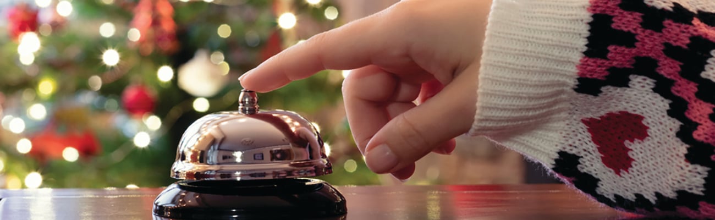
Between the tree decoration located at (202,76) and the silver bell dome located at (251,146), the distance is 96 cm.
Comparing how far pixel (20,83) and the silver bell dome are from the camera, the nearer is the silver bell dome.
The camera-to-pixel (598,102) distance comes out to 51 cm.
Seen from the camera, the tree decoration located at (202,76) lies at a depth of 145 cm.
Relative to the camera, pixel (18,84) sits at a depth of 153 cm.
